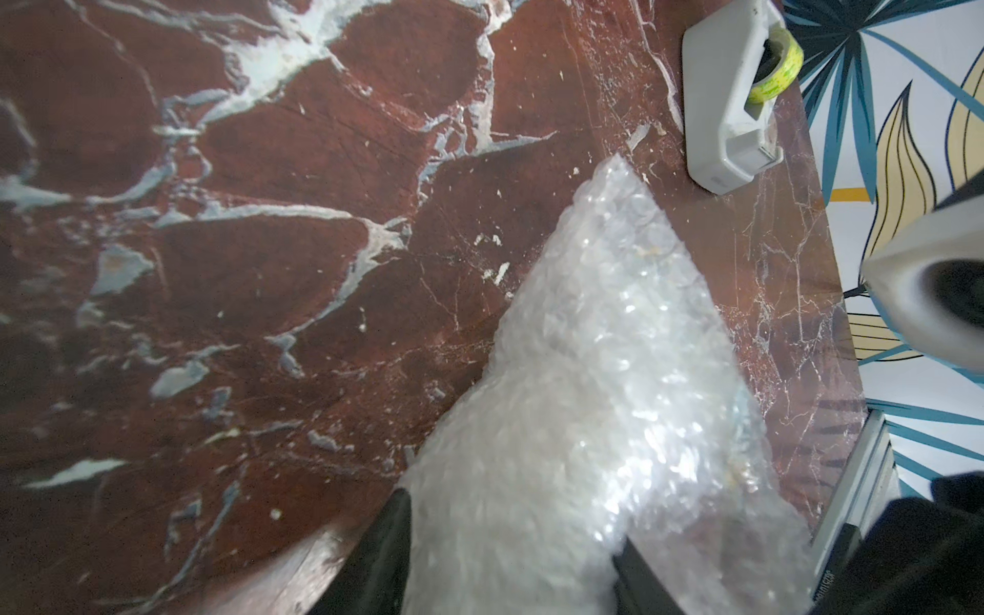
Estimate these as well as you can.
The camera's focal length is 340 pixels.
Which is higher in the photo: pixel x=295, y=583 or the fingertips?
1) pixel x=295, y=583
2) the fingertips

2)

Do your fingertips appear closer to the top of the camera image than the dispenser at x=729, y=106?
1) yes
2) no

2)

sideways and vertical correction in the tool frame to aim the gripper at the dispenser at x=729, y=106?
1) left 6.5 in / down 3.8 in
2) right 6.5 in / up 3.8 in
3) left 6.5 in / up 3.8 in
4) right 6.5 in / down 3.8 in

2)

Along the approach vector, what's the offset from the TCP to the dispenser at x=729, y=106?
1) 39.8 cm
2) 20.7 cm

2)

